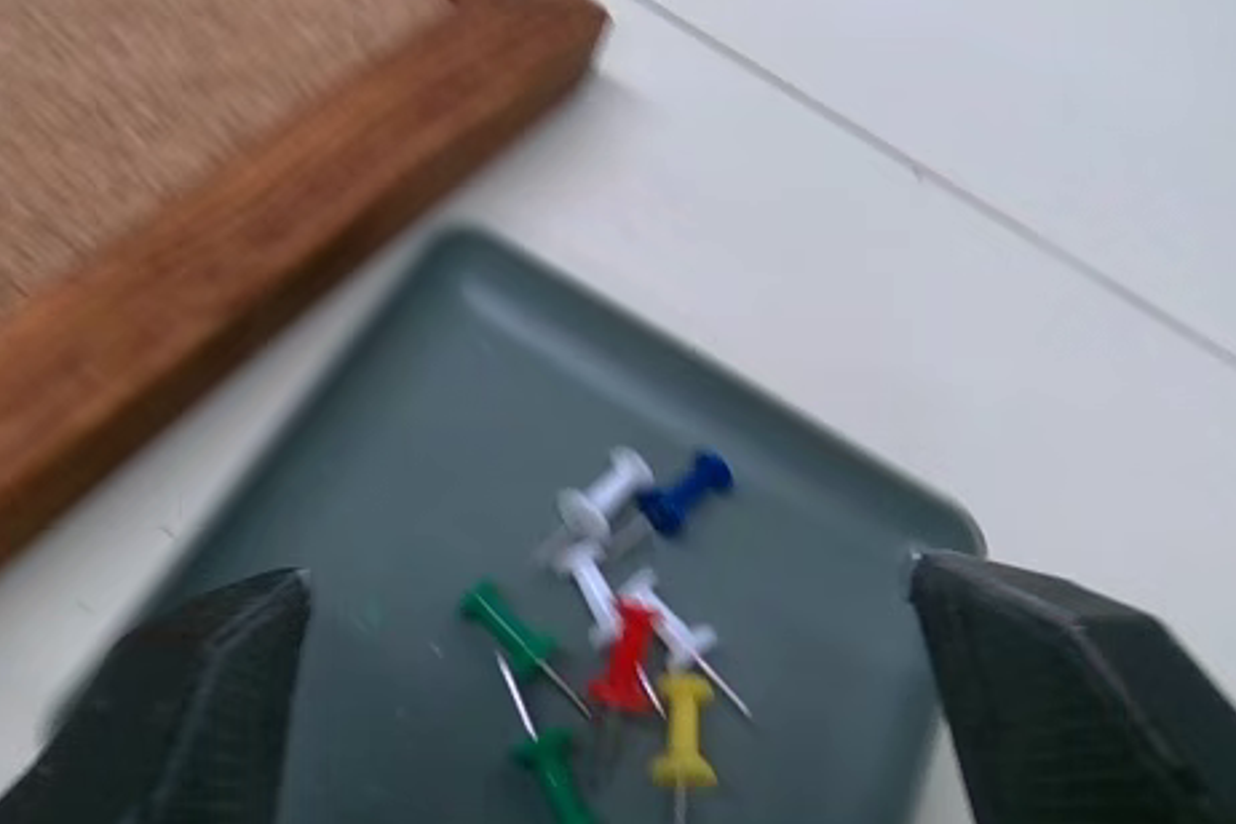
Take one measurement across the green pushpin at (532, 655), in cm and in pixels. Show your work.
Actual size ≈ 2.3 cm
Edge pixels: (468, 591), (593, 716)
Apparent size = √((593 - 468)² + (716 - 591)²) = 177 px
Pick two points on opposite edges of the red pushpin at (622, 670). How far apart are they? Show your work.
Actual size ≈ 1.5 cm
Edge pixels: (619, 600), (625, 712)
Apparent size = √((625 - 619)² + (712 - 600)²) = 112 px
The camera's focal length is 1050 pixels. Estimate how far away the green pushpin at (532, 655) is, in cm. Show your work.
Distance = focal length · actual size / apparent size = 1050 · 2.3 / 177 = 13.6 cm
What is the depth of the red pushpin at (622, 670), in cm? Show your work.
Distance = focal length · actual size / apparent size = 1050 · 1.5 / 112 = 14.1 cm
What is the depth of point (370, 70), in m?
0.158
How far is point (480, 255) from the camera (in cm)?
16.0
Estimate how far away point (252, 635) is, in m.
0.083
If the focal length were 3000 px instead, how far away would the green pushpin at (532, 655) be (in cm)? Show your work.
Distance = focal length · actual size / apparent size = 3000 · 2.3 / 177 = 39.0 cm
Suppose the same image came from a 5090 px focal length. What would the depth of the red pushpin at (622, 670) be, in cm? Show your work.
Distance = focal length · actual size / apparent size = 5090 · 1.5 / 112 = 68.2 cm
